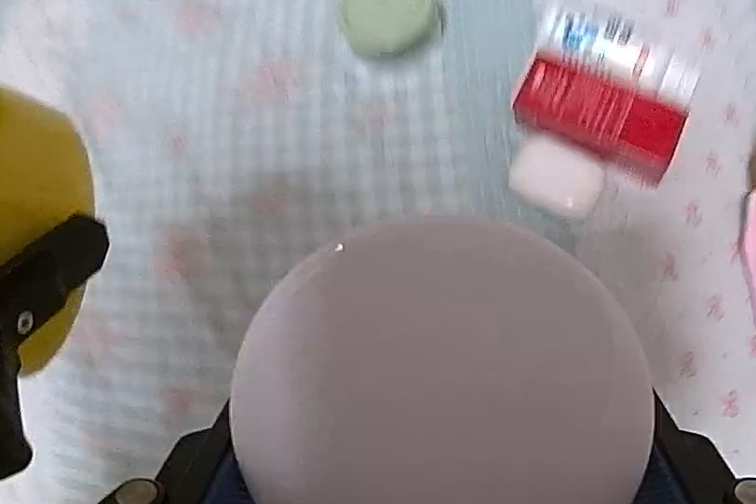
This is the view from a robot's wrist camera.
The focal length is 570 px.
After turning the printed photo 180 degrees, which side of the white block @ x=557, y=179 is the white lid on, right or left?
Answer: right
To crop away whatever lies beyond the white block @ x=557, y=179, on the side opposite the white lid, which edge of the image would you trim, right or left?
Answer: right
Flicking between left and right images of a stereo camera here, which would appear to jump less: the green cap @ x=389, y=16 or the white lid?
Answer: the green cap
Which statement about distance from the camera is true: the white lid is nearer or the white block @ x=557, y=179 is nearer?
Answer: the white lid is nearer
